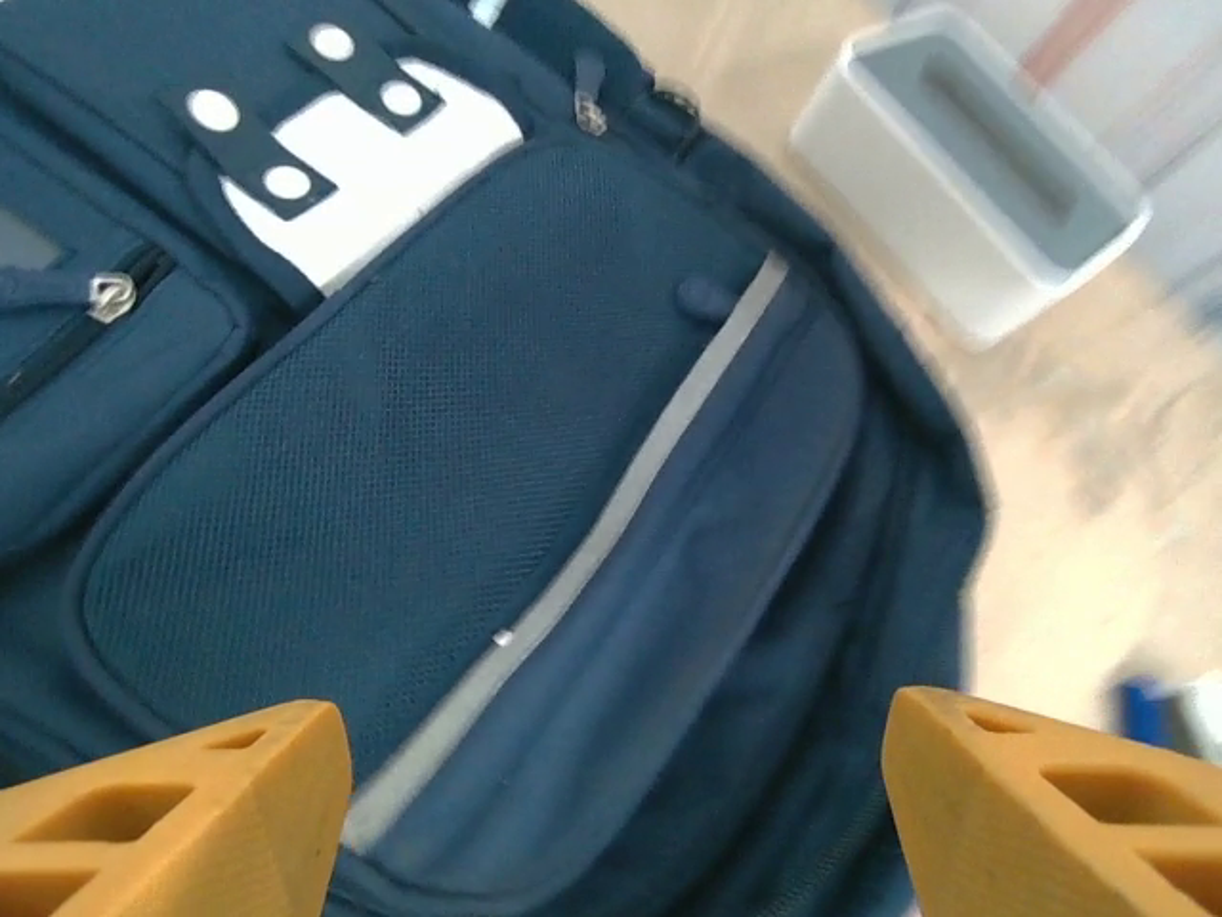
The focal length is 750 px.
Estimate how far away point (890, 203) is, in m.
0.41
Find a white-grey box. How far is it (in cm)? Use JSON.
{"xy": [974, 172], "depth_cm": 39.8}
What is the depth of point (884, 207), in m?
0.42
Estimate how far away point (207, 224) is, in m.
0.24
